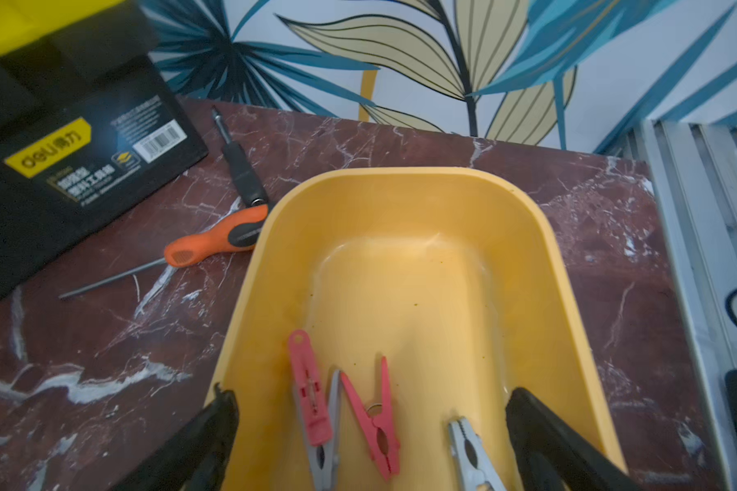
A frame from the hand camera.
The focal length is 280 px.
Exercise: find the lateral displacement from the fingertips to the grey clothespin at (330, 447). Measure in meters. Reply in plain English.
The side offset from the fingertips to the grey clothespin at (330, 447) works out to 0.024 m to the left.
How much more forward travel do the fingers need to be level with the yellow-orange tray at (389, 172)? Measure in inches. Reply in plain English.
For the fingertips to be even with the yellow-orange tray at (389, 172), the arm must advance 4.6 in.
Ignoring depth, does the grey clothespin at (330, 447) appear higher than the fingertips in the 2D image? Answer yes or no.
No.
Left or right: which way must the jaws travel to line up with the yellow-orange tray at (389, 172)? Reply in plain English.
Measured against the claw, the yellow-orange tray at (389, 172) lies right.
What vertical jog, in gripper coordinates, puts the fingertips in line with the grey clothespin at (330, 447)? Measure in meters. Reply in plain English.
The TCP, moving up or down in the gripper's frame to center on the grey clothespin at (330, 447), needs to go 0.073 m down.
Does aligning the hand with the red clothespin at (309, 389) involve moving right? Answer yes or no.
no
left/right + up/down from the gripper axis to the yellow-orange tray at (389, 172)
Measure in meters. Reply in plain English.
The sideways and vertical offset from the gripper's axis to the yellow-orange tray at (389, 172) is 0.010 m to the right and 0.046 m up.
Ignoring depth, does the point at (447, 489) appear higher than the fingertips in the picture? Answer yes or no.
No.
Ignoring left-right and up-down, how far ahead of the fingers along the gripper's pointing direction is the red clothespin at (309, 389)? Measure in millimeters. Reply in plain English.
Counting only the direction the gripper points, the red clothespin at (309, 389) is ahead of the jaw tips by 47 mm.
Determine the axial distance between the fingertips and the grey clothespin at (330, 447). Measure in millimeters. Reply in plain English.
Along the gripper's pointing direction, the grey clothespin at (330, 447) lies ahead of the fingertips by 25 mm.
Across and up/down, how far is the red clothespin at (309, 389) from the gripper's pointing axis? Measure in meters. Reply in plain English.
The alignment correction needed for the red clothespin at (309, 389) in the tool frame is 0.038 m to the left and 0.058 m down.
